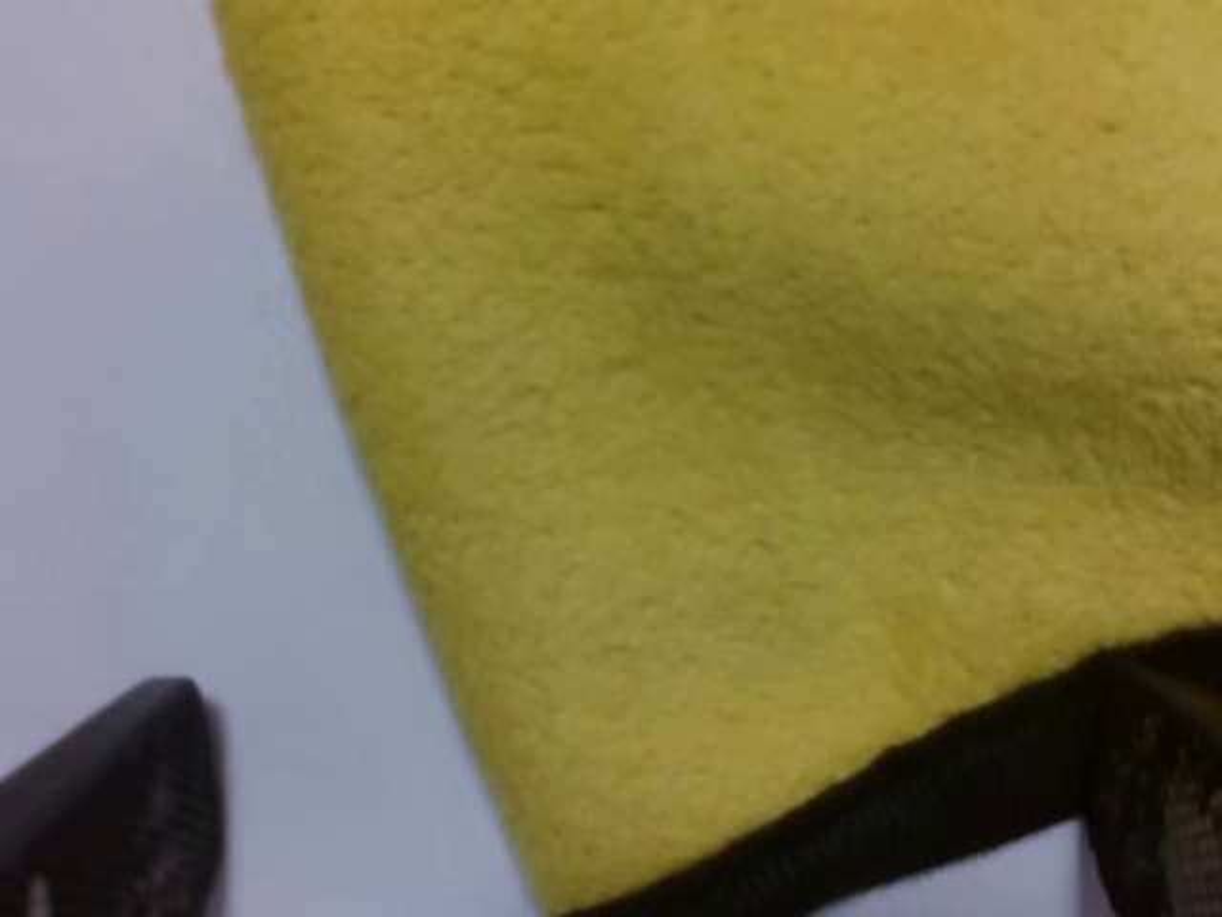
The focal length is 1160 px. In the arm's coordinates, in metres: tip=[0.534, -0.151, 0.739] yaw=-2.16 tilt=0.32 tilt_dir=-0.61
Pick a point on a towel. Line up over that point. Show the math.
Towel: at (770, 339)
Where the gripper would land: (639, 750)
Error right in the image ≈ 0.012 m
Error up in the image ≈ 0.043 m
Image right, in the arm's axes = (cos(yaw), sin(yaw)) = (cos(-2.16), sin(-2.16)) = (-0.556, -0.831)
Image up, in the arm's axes = (-sin(yaw), cos(yaw)) = (0.831, -0.556)
Move = error right · image right + error up · image up = 0.012 · (-0.556, -0.831) + 0.043 · (0.831, -0.556) = (0.029, -0.034) m
New position = tip + move = (0.534, -0.151) + (0.029, -0.034) = (0.563, -0.185) m
Distance to move = √(0.029² + (-0.034)²) = 0.045 m
Lined up to begin with (within 0.02 m)? 0.045 ≥ 0.02, so no
